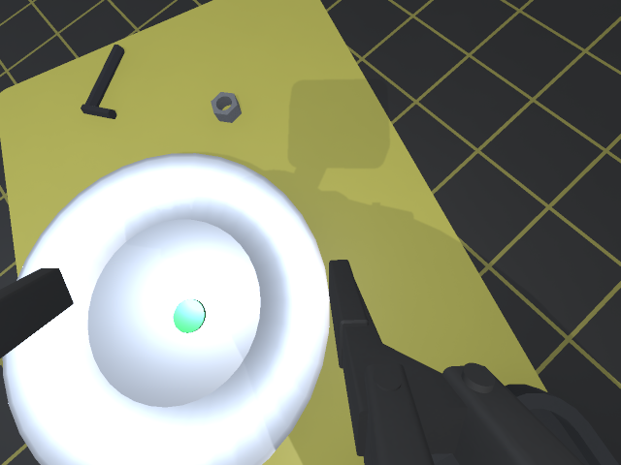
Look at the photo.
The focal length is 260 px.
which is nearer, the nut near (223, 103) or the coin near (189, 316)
the coin
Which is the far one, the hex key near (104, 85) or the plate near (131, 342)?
the hex key
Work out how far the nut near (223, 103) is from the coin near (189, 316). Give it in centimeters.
about 16.4 centimeters
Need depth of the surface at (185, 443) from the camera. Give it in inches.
about 6.0 inches
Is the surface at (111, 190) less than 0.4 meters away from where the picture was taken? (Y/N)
Y
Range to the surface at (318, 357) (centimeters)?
about 15.1 centimeters
